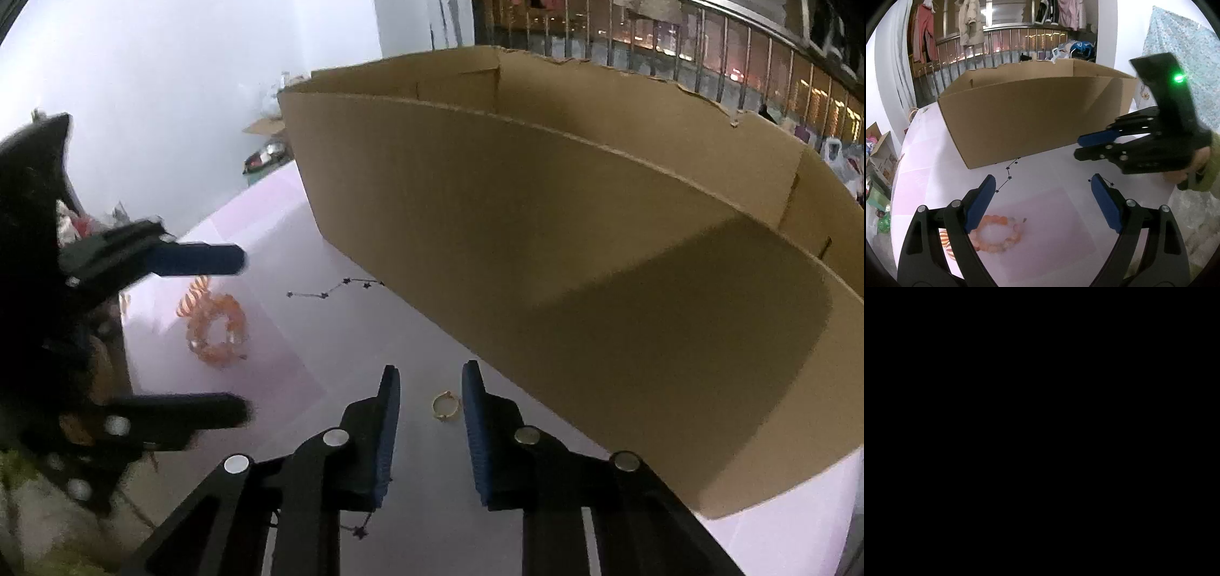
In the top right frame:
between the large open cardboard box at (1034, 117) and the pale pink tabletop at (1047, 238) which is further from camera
The large open cardboard box

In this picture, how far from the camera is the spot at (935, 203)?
0.126 m

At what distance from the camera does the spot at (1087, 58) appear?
1.436 m

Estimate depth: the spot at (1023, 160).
0.194 m

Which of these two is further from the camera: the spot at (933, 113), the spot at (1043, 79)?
The spot at (933, 113)

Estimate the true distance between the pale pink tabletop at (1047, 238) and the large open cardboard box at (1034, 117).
0.137 m

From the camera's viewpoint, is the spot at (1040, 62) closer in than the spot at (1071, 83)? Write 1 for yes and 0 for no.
0

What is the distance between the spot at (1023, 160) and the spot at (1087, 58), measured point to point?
1.740 m

